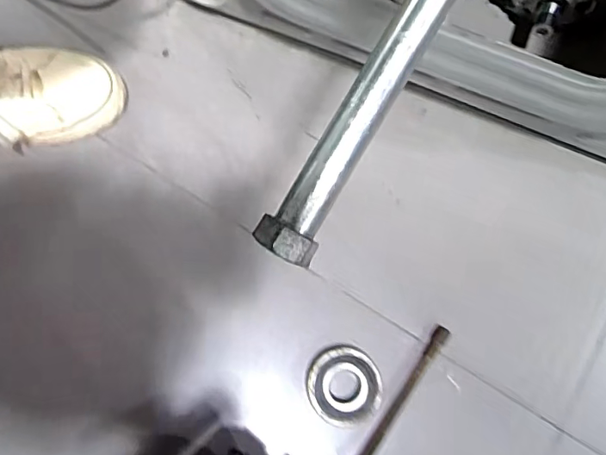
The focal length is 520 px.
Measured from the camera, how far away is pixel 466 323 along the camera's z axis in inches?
20.10

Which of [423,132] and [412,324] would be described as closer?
[412,324]

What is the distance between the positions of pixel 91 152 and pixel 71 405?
0.246 m

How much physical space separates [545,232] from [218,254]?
0.333 meters

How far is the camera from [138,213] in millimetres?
538

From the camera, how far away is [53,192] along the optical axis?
1.728 feet

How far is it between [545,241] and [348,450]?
0.927ft

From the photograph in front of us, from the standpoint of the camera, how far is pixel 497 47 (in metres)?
0.420

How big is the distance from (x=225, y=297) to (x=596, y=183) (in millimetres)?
405

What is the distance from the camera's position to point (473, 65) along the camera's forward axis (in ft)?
1.455

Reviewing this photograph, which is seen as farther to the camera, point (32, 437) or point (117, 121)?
point (117, 121)

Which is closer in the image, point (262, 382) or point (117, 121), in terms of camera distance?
point (262, 382)

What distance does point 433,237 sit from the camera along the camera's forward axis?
537mm

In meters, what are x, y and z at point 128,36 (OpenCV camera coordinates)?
(-0.187, -0.204, 0.562)

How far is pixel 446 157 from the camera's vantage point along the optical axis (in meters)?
0.555

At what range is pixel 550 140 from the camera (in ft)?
1.846

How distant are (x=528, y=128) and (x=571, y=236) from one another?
118 millimetres

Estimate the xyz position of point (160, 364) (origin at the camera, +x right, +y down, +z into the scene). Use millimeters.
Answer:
(-137, 132, 504)

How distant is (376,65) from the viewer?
0.153 metres

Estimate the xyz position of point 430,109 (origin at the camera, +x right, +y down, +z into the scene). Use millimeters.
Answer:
(140, -130, 575)

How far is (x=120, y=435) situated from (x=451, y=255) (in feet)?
1.180
